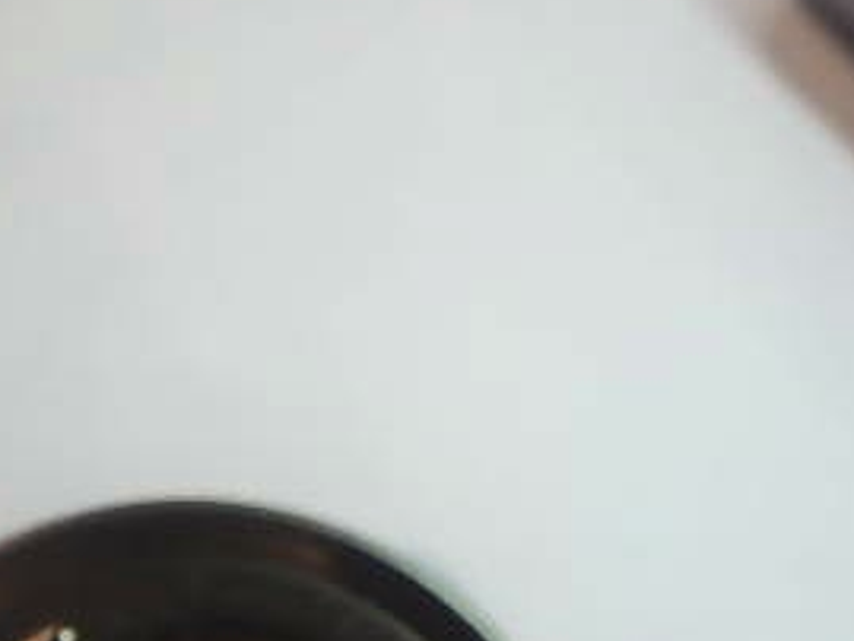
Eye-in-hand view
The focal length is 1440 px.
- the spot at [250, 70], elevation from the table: 0.0 cm.
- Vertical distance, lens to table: 16.5 cm.
